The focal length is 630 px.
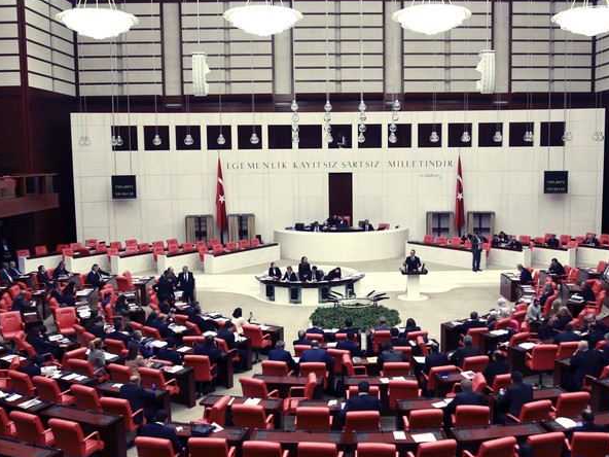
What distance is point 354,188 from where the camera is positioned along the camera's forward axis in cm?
2726

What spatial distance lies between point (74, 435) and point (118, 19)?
6.39m

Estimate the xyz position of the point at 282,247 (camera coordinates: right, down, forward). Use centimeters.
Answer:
(-87, 77, 2557)

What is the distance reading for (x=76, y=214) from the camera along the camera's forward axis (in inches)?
1059

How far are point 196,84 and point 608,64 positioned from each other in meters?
17.1

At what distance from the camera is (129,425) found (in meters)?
8.63

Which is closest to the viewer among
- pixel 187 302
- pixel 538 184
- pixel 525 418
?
pixel 525 418

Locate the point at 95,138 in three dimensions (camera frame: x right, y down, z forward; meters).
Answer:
(-8.57, -3.70, 26.55)

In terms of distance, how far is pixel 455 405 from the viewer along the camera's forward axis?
26.3 feet

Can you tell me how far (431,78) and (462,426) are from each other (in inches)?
878

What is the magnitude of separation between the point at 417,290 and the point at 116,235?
1435cm

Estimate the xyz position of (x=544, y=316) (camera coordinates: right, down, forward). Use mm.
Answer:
(5410, 1983, 13944)

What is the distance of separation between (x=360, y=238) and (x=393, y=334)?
40.4 ft

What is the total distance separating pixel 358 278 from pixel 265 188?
965 centimetres

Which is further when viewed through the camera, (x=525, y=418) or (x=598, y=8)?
(x=598, y=8)

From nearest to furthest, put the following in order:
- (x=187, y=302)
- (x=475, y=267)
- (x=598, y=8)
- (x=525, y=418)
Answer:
(x=525, y=418) → (x=598, y=8) → (x=187, y=302) → (x=475, y=267)

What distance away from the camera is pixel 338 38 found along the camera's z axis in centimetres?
2780

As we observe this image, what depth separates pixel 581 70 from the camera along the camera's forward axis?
27.2 metres

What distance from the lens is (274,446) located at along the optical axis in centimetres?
677

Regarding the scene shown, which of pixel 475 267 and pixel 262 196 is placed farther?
pixel 262 196

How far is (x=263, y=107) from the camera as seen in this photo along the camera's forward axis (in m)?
28.1

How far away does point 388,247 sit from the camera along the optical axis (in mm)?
24968

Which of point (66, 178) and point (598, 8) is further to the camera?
point (66, 178)
